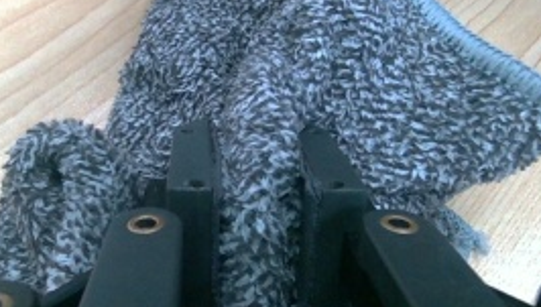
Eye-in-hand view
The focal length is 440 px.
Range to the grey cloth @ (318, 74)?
0.104 m.
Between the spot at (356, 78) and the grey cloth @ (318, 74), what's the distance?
0.009 m.
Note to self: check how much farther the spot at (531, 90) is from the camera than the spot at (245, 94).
0.020 m.
